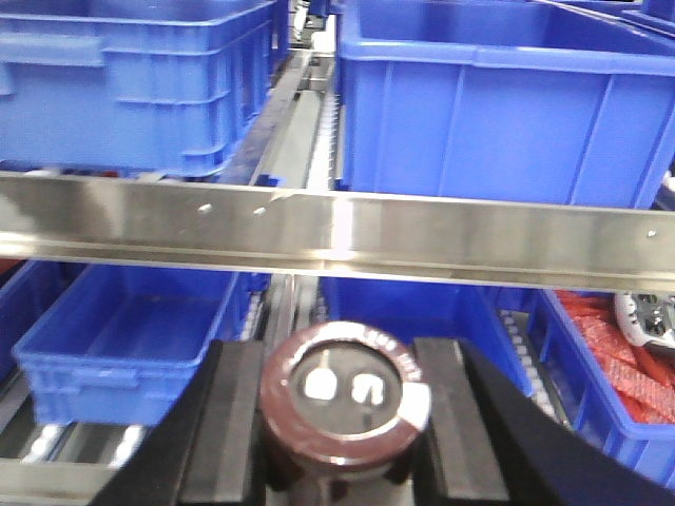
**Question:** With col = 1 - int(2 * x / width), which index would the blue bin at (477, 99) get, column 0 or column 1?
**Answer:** column 0

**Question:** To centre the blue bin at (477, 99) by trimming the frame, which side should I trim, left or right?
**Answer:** left

